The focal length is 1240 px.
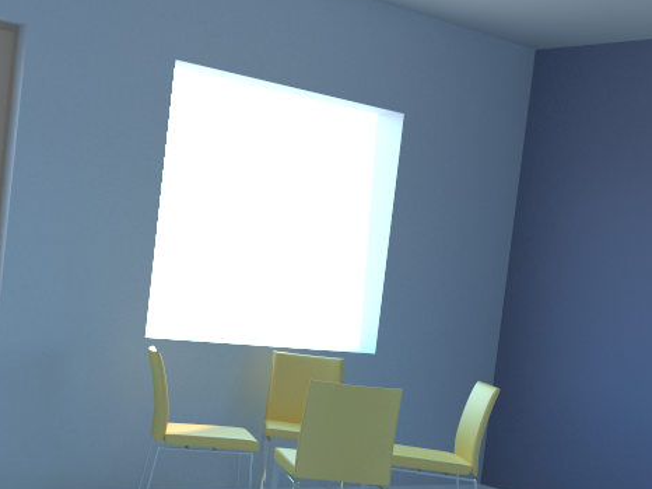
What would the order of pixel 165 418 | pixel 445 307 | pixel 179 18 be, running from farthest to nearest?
pixel 445 307 → pixel 179 18 → pixel 165 418

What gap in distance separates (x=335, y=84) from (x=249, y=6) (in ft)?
2.11

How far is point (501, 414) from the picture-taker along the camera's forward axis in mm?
7186

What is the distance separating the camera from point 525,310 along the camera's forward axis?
7.15 m

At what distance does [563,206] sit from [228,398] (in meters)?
2.28

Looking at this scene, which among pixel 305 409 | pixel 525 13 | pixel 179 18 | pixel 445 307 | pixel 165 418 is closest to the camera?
pixel 305 409

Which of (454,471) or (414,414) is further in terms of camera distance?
(414,414)

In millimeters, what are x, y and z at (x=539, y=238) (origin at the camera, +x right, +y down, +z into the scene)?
(1187, -24, 7140)

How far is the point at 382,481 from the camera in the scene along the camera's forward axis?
457cm

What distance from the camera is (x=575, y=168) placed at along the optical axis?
7.02 metres

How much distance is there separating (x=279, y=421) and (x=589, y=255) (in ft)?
6.71

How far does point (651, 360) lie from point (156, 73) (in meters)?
2.93

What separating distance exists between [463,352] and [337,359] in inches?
50.1

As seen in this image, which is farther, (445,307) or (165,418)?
(445,307)

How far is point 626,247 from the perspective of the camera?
672 cm

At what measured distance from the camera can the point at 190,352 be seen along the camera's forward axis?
579 cm

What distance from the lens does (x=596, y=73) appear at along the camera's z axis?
6.99 metres

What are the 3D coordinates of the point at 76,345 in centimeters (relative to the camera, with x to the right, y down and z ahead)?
(-110, 44, 537)

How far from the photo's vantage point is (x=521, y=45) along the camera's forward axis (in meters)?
7.23

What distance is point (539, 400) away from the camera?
7.00m

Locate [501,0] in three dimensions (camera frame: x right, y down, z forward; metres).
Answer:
(0.84, -1.17, 6.23)

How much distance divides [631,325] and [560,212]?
2.59 feet

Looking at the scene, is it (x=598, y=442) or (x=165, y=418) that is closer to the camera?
(x=165, y=418)
